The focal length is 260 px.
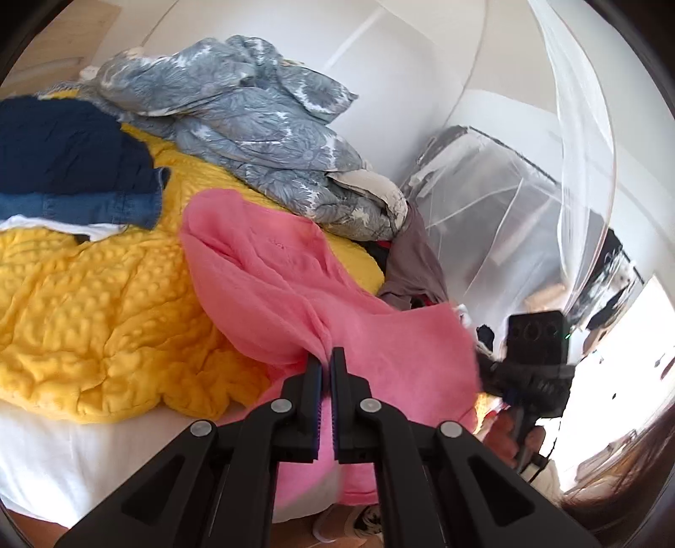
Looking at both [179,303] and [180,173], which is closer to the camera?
[179,303]

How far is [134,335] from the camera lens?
0.625 ft

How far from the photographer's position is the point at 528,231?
0.88m

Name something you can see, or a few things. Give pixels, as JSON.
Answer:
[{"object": "yellow blanket", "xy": [93, 304]}, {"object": "pink garment", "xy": [270, 270]}]

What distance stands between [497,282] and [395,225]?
0.58m

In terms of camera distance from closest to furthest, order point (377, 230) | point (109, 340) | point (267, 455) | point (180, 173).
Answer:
point (267, 455), point (109, 340), point (180, 173), point (377, 230)

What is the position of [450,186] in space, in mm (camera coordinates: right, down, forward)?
(681, -566, 1249)

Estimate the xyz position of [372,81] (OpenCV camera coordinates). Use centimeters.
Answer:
(22.5, -107.4, 100.7)

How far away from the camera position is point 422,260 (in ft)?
2.73

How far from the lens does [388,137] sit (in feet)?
4.37

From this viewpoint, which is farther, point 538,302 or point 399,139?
point 399,139

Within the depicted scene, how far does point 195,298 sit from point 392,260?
674mm

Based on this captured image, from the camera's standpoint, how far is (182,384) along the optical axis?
182mm

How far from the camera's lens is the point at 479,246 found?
3.446 ft

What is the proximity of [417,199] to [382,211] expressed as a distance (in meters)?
0.74

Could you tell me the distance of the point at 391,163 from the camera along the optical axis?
1497 mm

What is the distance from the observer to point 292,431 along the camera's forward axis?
0.07 meters

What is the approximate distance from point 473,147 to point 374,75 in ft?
2.37
